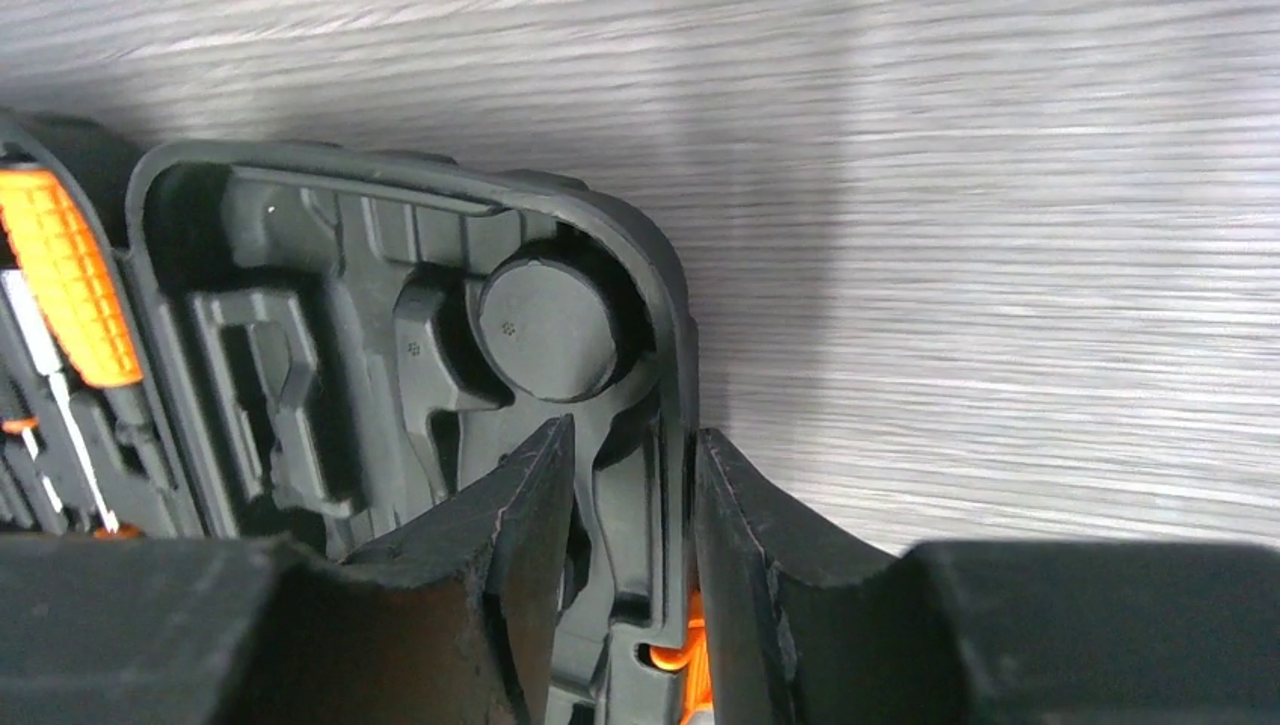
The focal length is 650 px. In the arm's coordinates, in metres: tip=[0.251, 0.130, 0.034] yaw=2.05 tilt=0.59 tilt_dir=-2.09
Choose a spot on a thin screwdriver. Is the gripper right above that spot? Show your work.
Thin screwdriver: at (15, 414)
Going straight down, the gripper lands at: (630, 438)
Error right in the image ≈ -0.229 m
Error up in the image ≈ -0.032 m (as if seen from straight overhead; perspective puts the point's pixel above the landing spot)
Image right, in the arm's axes = (cos(yaw), sin(yaw)) = (cos(2.05), sin(2.05)) = (-0.461, 0.887)
Image up, in the arm's axes = (-sin(yaw), cos(yaw)) = (-0.887, -0.461)
Move = error right * image right + error up * image up = -0.229 * (-0.461, 0.887) + (-0.032) * (-0.887, -0.461) = (0.134, -0.188) m
Goal = tip + move = (0.251, 0.130) + (0.134, -0.188) = (0.385, -0.058) m
Length of the move = sqrt(0.134^2 + (-0.188)^2) = 0.231 m
Lined up (within 0.02 m)? 0.231 >= 0.02, so no
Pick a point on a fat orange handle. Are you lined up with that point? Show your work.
Fat orange handle: at (50, 237)
Going straight down, the gripper lands at: (630, 438)
Error right in the image ≈ -0.166 m
Error up in the image ≈ 0.036 m
Image right, in the arm's axes = (cos(yaw), sin(yaw)) = (cos(2.05), sin(2.05)) = (-0.461, 0.887)
Image up, in the arm's axes = (-sin(yaw), cos(yaw)) = (-0.887, -0.461)
Move = error right * image right + error up * image up = -0.166 * (-0.461, 0.887) + 0.036 * (-0.887, -0.461) = (0.045, -0.164) m
Goal = tip + move = (0.251, 0.130) + (0.045, -0.164) = (0.296, -0.034) m
Length of the move = sqrt(0.045^2 + (-0.164)^2) = 0.170 m
Lined up (within 0.02 m)? 0.170 >= 0.02, so no
